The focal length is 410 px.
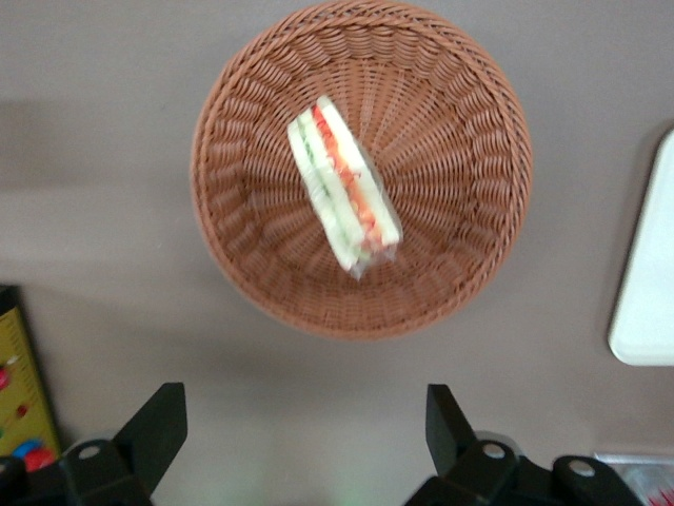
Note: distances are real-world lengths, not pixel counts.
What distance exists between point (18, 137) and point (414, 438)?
1.805 feet

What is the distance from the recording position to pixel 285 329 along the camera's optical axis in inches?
18.39

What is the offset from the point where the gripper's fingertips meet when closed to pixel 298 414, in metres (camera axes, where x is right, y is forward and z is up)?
(-0.040, 0.348, -0.144)

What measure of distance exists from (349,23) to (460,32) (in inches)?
3.27

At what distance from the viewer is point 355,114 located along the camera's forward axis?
365 mm

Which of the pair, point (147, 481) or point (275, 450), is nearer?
point (147, 481)

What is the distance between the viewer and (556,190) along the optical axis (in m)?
0.398

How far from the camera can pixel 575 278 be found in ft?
1.416

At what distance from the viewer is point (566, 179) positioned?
0.394 meters

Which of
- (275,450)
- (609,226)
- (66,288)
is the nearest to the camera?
(609,226)

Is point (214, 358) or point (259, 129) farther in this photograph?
point (214, 358)

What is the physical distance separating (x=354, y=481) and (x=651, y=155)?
0.512 m

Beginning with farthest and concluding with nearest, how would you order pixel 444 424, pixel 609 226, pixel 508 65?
pixel 609 226 → pixel 508 65 → pixel 444 424

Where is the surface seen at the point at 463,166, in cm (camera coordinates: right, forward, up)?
(11.5, 37.9, 8.6)

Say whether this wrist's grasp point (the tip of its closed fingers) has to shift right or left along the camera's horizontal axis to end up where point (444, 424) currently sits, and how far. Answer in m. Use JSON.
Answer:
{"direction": "right", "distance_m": 0.043}

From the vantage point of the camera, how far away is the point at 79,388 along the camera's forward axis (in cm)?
50.8

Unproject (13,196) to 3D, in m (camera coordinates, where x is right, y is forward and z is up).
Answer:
(-0.337, 0.419, 0.064)

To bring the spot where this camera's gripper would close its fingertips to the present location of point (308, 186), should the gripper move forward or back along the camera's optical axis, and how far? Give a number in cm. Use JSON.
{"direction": "forward", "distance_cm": 15.9}

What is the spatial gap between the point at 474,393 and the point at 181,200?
0.399 m

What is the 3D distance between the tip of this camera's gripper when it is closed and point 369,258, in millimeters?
147

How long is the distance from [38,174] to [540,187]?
50.1cm

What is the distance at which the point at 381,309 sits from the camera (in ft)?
1.358

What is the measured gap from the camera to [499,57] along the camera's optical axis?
14.08 inches

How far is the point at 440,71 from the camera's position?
0.334 meters

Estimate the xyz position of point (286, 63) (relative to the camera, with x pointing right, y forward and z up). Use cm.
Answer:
(-4.4, 33.5, 16.0)

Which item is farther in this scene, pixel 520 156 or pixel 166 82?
pixel 166 82

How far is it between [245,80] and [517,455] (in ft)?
1.052
